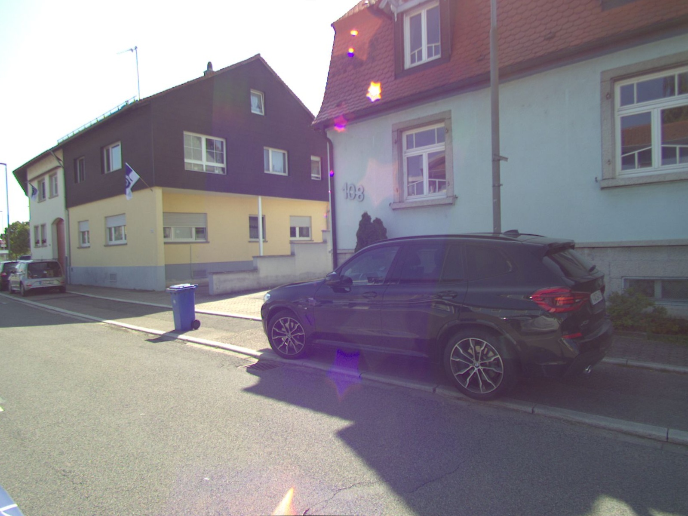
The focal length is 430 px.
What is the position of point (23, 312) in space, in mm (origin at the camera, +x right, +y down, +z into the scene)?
(-10147, 1682, 12887)

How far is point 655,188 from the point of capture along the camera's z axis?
7.21 meters

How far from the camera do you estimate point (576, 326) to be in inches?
154

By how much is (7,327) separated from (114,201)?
33.7 feet

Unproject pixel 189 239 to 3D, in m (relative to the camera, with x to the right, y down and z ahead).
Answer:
(-8.73, -1.02, 23.69)

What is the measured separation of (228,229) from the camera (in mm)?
20630

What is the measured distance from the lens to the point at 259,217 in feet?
68.3

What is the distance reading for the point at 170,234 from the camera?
23040mm

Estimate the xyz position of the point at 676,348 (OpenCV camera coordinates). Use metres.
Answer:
(4.43, 1.17, 6.08)

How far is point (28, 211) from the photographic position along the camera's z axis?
90.0ft

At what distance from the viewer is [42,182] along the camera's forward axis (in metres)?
25.8

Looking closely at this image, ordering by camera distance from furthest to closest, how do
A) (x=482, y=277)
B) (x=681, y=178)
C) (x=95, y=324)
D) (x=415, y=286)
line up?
(x=95, y=324)
(x=681, y=178)
(x=415, y=286)
(x=482, y=277)

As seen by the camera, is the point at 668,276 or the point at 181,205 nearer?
the point at 668,276

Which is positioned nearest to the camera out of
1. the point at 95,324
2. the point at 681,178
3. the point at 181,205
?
the point at 681,178

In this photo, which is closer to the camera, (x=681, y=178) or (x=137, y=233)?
(x=681, y=178)

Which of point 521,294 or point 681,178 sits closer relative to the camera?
point 521,294

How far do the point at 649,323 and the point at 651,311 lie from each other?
274 millimetres

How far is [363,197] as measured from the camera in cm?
1058

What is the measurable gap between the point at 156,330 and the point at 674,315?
9.41 m

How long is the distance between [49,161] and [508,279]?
28259 millimetres

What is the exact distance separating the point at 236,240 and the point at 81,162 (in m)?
9.62

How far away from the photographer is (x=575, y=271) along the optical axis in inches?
163

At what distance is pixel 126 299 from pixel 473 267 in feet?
45.5
